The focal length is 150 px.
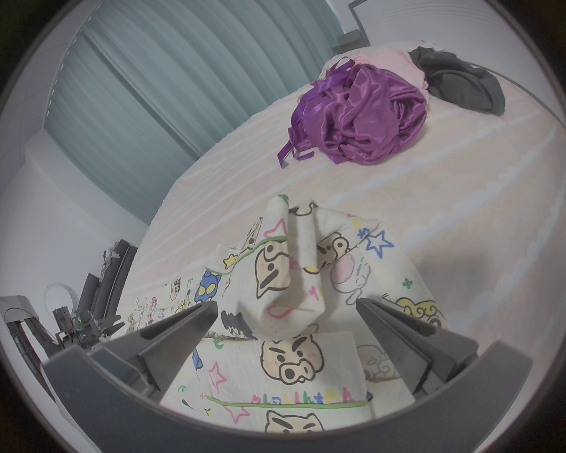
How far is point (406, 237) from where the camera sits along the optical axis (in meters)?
0.109

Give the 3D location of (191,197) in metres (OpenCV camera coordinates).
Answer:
(-0.344, -0.110, 0.521)

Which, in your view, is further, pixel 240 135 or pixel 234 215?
pixel 240 135

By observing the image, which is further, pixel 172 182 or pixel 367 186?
pixel 172 182

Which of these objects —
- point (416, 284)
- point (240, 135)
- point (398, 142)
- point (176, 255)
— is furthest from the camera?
point (240, 135)

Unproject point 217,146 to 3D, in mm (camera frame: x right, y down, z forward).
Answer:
(-445, -543, 917)

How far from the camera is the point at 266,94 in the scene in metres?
1.023

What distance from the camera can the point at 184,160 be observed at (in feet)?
4.420

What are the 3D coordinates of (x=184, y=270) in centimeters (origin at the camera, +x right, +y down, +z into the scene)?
(-19.3, 8.6, 26.4)

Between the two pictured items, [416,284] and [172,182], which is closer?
[416,284]

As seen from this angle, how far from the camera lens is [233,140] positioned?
28.26 inches

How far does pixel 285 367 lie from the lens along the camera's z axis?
0.288 feet

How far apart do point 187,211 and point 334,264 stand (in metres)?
0.494

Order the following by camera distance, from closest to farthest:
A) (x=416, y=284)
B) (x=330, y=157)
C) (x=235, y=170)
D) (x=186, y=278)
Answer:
1. (x=416, y=284)
2. (x=330, y=157)
3. (x=186, y=278)
4. (x=235, y=170)

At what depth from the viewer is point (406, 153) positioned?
150 mm

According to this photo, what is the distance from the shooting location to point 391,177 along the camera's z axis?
147 millimetres

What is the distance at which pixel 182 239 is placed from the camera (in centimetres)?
35.5

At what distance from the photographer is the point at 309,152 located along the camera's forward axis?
0.257 metres

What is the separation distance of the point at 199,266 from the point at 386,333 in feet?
0.878

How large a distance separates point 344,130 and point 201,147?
157.0 cm

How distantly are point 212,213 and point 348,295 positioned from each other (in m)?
0.312

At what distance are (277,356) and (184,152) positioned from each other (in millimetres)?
1767

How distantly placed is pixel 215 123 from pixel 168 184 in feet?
3.033
